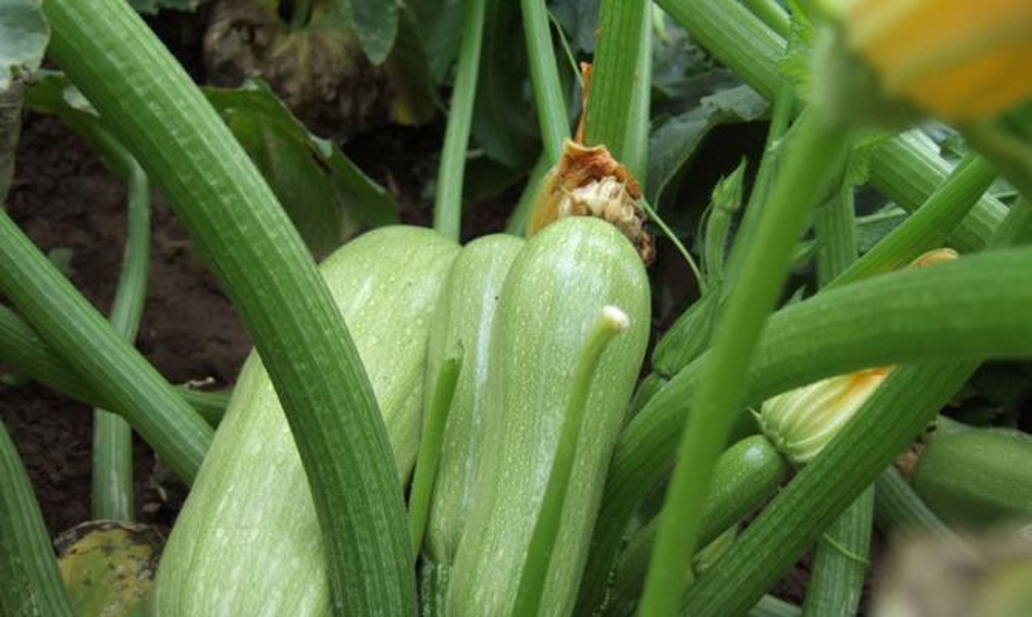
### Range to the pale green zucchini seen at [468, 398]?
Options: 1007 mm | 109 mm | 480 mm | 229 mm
1007 mm

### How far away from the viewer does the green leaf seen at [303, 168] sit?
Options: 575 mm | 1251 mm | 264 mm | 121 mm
1251 mm

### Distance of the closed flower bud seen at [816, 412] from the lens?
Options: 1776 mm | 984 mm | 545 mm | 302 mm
984 mm

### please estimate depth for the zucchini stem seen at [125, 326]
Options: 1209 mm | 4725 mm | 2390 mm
1209 mm

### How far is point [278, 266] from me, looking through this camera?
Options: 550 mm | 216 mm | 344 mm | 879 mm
879 mm

